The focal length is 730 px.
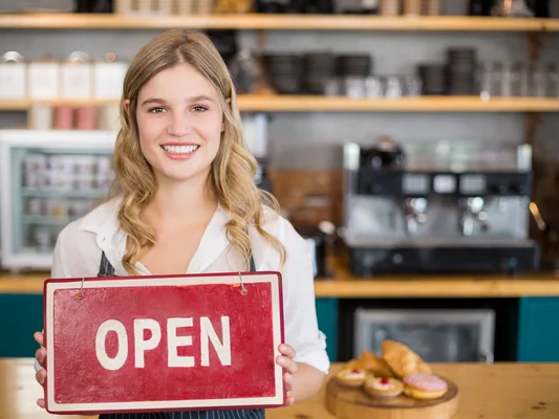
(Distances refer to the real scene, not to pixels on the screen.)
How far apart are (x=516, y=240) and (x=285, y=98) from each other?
4.51 feet

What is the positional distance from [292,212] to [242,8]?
3.84ft

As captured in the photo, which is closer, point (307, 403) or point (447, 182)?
point (307, 403)

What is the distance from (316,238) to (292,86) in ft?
3.04

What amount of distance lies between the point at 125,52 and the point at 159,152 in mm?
2928

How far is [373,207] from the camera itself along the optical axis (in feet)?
12.0

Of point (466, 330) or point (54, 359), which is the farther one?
point (466, 330)

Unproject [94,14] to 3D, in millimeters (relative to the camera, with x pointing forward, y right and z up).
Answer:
(3815, -963, 1020)

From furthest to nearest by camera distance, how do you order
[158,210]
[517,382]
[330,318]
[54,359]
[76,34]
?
[76,34]
[330,318]
[517,382]
[158,210]
[54,359]

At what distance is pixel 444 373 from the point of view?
2.02 meters

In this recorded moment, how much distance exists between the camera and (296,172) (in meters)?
4.27

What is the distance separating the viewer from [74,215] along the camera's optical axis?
3612mm

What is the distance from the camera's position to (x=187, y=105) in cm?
144

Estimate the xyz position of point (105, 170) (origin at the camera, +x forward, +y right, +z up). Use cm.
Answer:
(354, -84, 19)

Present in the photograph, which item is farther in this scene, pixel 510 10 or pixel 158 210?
pixel 510 10

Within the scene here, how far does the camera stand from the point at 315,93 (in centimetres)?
390

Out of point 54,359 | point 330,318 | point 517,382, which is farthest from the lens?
point 330,318

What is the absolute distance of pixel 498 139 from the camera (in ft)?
14.0

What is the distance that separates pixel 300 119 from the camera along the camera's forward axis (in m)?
4.24

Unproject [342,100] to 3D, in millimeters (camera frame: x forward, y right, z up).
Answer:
(3847, 331, 577)

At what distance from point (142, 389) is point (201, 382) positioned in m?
0.10

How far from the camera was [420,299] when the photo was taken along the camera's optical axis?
348cm

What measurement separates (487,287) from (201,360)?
7.63 ft
